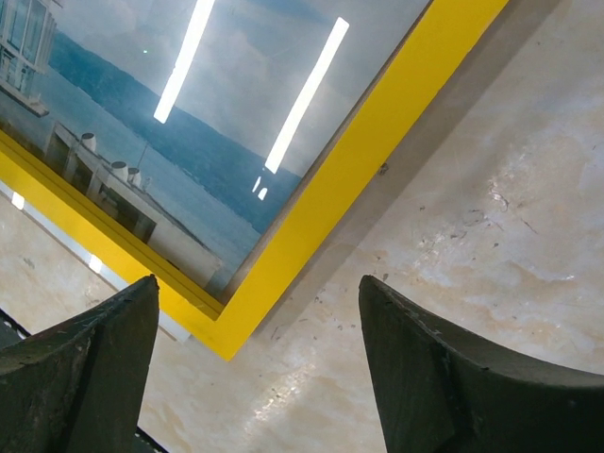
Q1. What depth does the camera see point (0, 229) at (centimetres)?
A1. approx. 30.1 centimetres

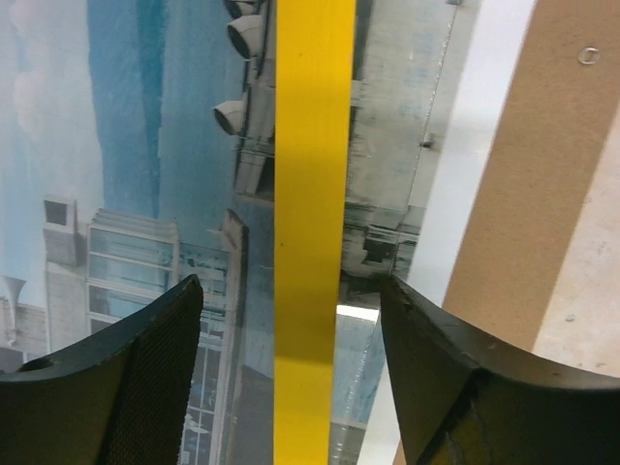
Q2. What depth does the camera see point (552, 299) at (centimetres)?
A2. approx. 15.2 centimetres

